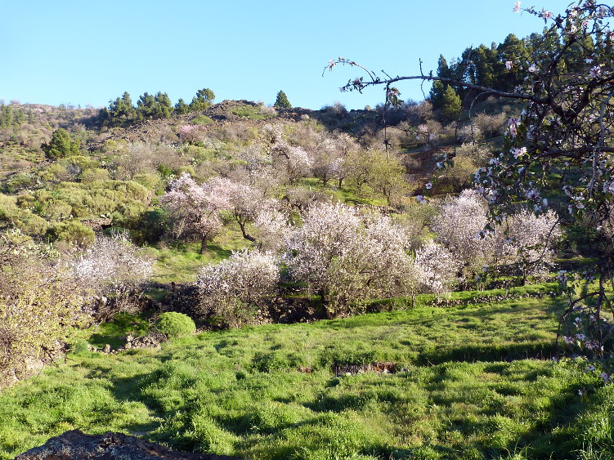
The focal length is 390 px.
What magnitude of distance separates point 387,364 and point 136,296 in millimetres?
13813

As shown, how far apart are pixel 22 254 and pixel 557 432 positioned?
1195 cm

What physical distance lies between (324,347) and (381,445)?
6.66 metres

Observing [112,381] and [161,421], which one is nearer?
[161,421]

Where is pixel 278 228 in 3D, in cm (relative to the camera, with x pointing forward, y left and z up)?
(3112, 214, 14)

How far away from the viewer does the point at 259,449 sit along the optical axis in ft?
18.9

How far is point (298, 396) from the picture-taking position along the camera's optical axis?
329 inches

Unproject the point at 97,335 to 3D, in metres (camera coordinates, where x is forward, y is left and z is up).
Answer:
(16.92, 8.46, -4.31)

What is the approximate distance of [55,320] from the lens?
10.0 m

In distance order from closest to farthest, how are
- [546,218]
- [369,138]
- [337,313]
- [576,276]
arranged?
[576,276] → [337,313] → [546,218] → [369,138]

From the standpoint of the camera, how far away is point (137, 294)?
19955mm

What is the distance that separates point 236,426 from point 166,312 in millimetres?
11706

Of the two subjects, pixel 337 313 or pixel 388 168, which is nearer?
pixel 337 313

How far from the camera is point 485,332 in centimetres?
1241

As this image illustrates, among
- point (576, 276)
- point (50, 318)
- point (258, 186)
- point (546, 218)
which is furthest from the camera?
point (258, 186)

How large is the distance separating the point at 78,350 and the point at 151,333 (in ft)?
8.10

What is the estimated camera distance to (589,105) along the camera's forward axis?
4294 mm

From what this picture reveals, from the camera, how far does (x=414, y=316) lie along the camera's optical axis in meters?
17.2

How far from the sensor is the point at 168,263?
91.1ft

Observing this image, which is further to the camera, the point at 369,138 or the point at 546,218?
the point at 369,138

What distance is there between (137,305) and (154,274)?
593 centimetres

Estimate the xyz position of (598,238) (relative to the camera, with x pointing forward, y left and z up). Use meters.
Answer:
(3.86, -3.11, -0.09)

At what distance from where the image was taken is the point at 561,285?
4.00 m
